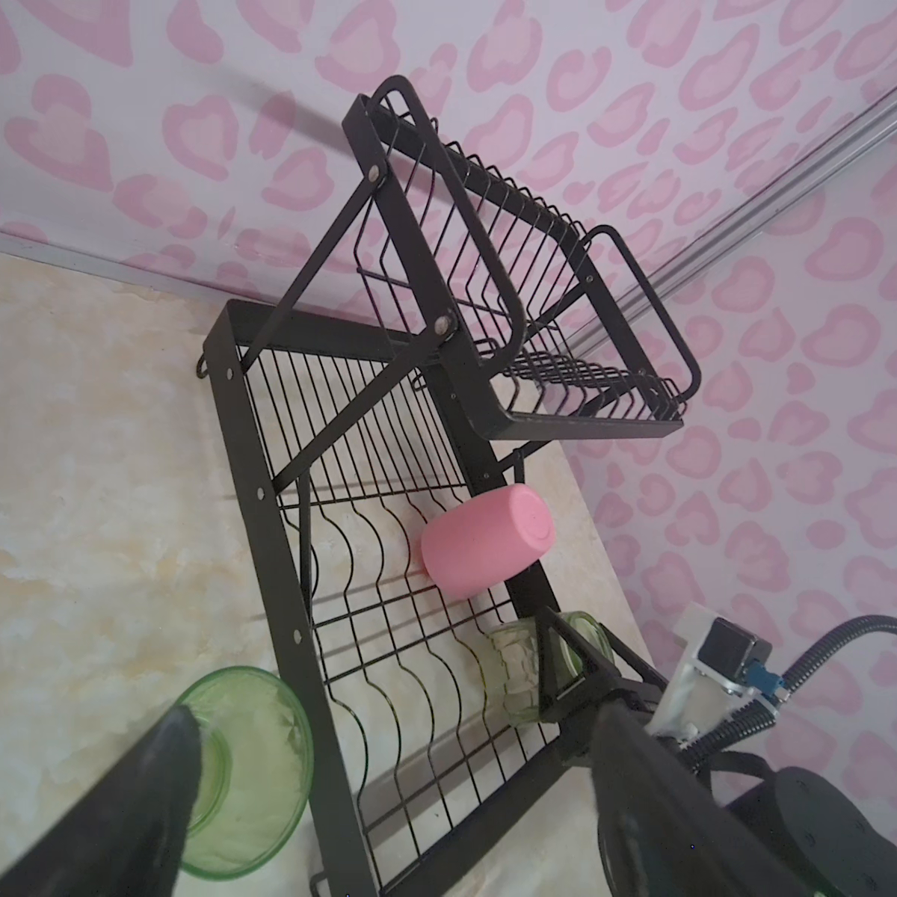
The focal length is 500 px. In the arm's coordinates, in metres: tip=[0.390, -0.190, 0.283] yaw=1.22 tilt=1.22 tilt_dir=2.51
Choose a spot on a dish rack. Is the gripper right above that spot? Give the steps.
Dish rack: pixel (274, 544)
Spot straight below the gripper: (70, 823)
Error right in the image ≈ 0.065 m
Error up in the image ≈ 0.146 m
Image right, in the arm's axes = (cos(yaw), sin(yaw)) = (cos(1.22), sin(1.22)) = (0.344, 0.939)
Image up, in the arm's axes = (-sin(yaw), cos(yaw)) = (-0.939, 0.344)
Move = error right × image right + error up × image up = 0.065 × (0.344, 0.939) + 0.146 × (-0.939, 0.344) = (-0.115, 0.111) m
New position = tip + move = (0.390, -0.190) + (-0.115, 0.111) = (0.275, -0.079) m
Length of the move = √((-0.115)² + 0.111²) = 0.160 m
Lined up (within 0.02 m)? 0.160 ≥ 0.02, so no
